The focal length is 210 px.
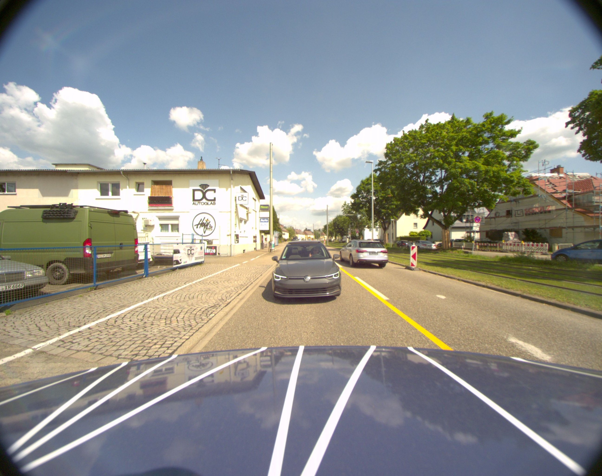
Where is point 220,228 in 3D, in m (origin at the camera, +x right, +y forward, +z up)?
(-6.95, 17.89, 1.04)

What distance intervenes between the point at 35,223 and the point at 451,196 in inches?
1028

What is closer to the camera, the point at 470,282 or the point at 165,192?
the point at 470,282

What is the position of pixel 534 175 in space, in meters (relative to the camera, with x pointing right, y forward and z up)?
(30.69, 27.98, 8.58)

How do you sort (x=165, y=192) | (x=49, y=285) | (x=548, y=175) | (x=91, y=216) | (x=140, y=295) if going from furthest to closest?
1. (x=548, y=175)
2. (x=165, y=192)
3. (x=91, y=216)
4. (x=140, y=295)
5. (x=49, y=285)

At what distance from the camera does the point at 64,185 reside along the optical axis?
18.0m

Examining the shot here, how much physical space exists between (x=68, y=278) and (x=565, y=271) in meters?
20.5

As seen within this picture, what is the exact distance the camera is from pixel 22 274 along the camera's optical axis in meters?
4.47

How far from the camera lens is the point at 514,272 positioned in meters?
10.4

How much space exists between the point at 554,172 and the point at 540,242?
38.4ft

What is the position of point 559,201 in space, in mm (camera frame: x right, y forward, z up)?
(29214, 24044, 4413)

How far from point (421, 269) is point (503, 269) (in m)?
4.73

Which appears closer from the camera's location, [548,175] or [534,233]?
[534,233]

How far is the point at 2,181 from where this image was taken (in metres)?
18.0

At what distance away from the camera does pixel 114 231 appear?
25.2ft

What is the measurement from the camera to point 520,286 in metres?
7.30

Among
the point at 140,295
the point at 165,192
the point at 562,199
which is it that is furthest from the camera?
the point at 562,199

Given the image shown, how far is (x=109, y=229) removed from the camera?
746 cm

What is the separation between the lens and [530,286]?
735 cm

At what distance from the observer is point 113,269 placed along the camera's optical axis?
6.68 m

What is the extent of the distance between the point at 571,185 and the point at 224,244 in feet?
133

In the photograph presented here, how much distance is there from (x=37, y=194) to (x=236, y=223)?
1692 cm
